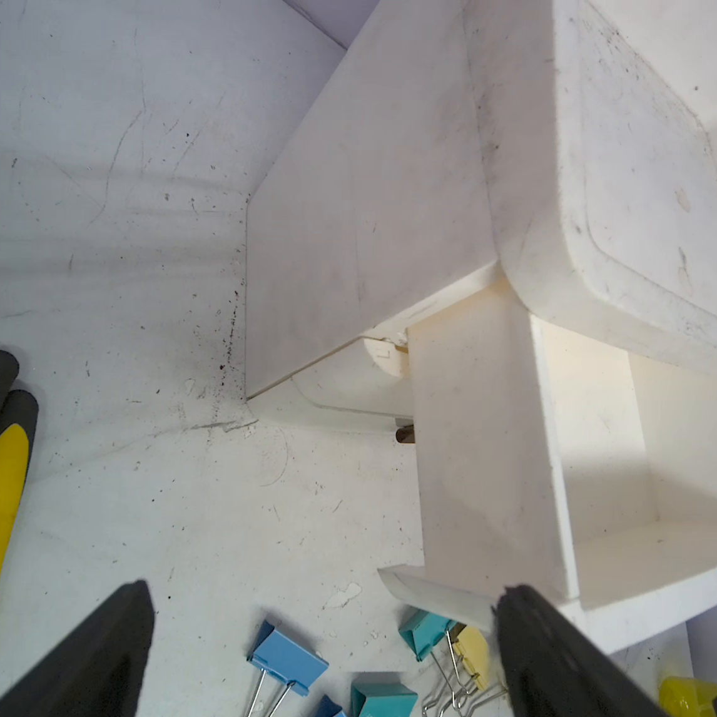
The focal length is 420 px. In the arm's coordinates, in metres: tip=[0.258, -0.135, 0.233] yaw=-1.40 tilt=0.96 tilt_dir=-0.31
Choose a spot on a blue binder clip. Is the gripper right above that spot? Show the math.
Blue binder clip: at (281, 661)
Spot straight below the gripper: (146, 561)
Gap right in the picture ≈ 0.092 m
Gap up in the picture ≈ -0.062 m
Picture right, in the arm's axes = (cos(yaw), sin(yaw)) = (cos(-1.40), sin(-1.40)) = (0.170, -0.985)
Picture up, in the arm's axes = (-sin(yaw), cos(yaw)) = (0.985, 0.170)
Move = gap right · picture right + gap up · picture up = 0.092 · (0.170, -0.985) + (-0.062) · (0.985, 0.170) = (-0.045, -0.101) m
Goal = tip + move = (0.258, -0.135) + (-0.045, -0.101) = (0.213, -0.236) m
Distance to move = √((-0.045)² + (-0.101)²) = 0.111 m
Lined up (within 0.02 m)? 0.111 ≥ 0.02, so no
